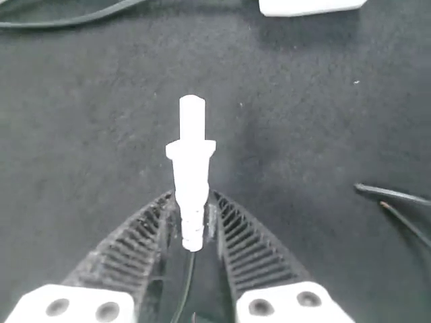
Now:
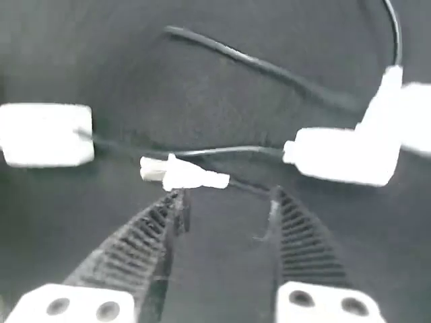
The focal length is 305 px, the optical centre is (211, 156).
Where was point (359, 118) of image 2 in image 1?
out of view
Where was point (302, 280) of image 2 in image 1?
on the gripper
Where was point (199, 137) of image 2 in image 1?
out of view
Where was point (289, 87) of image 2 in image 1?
out of view
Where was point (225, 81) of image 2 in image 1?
out of view
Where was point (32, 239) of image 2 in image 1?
out of view
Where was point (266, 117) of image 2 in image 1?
out of view
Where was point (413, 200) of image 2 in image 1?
out of view
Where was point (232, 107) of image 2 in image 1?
out of view
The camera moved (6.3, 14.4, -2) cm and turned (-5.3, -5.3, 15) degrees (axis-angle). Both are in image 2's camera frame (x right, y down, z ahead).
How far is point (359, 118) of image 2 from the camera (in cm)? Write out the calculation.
Same point in image 1: out of view, so can't triangulate
Depth ≈ 18.1 cm
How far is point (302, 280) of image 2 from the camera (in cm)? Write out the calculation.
Same point in image 1: it moves with the camera, so can't triangulate
Depth ≈ 8.3 cm
